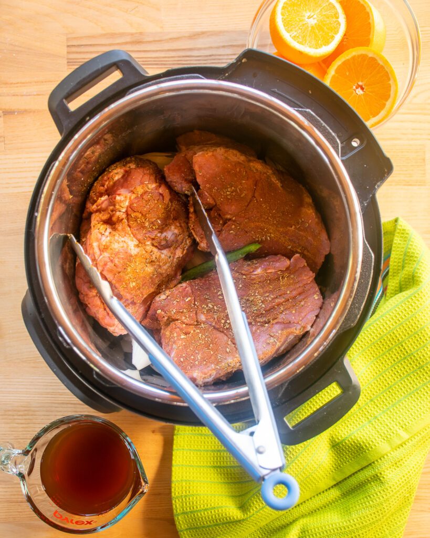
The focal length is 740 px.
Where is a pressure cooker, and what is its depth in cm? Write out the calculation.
Position in the image: (280, 140)
Opposite edges: (191, 68), (229, 420)
Size in pixels = √((229 − 191)² + (420 − 68)²) = 354 px
True size ≈ 26.9 cm
Distance = focal length × true size ÷ size in pixels = 740 × 26.9 ÷ 354 = 56.2 cm
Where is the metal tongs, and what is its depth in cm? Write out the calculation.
Position in the image: (249, 440)
Opposite edges: (71, 236), (292, 505)
Size in pixels = √((292 − 71)² + (505 − 236)²) = 348 px
True size ≈ 24.1 cm
Distance = focal length × true size ÷ size in pixels = 740 × 24.1 ÷ 348 = 51.2 cm
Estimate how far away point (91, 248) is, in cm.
60.2
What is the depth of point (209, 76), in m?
0.558
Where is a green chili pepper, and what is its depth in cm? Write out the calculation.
Position in the image: (211, 263)
Opposite edges: (180, 278), (260, 245)
Size in pixels = √((260 − 180)² + (278 − 245)²) = 87 px
True size ≈ 7.5 cm
Distance = focal length × true size ÷ size in pixels = 740 × 7.5 ÷ 87 = 63.8 cm
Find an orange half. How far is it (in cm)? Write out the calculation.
Position in the image: (365, 83)
Opposite edges: (342, 53), (388, 114)
Size in pixels = √((388 − 342)² + (114 − 53)²) = 76 px
True size ≈ 6.8 cm
Distance = focal length × true size ÷ size in pixels = 740 × 6.8 ÷ 76 = 66.2 cm
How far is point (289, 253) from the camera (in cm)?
63.4
